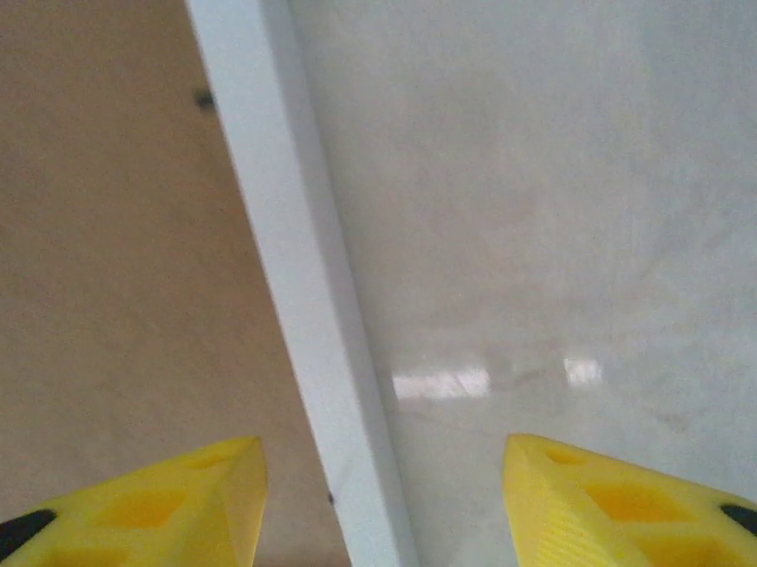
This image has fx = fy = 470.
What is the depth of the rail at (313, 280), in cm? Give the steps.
True size ≈ 2.6 cm
Edges: (271, 292), (350, 270)
Size in pixels = √((350 − 271)² + (292 − 270)²) = 82 px
Depth = focal length × true size / size in pixels = 470 × 2.6 / 82 = 14.9 cm
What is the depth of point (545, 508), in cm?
7.1
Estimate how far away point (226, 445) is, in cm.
8.6
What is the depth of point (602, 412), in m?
0.159
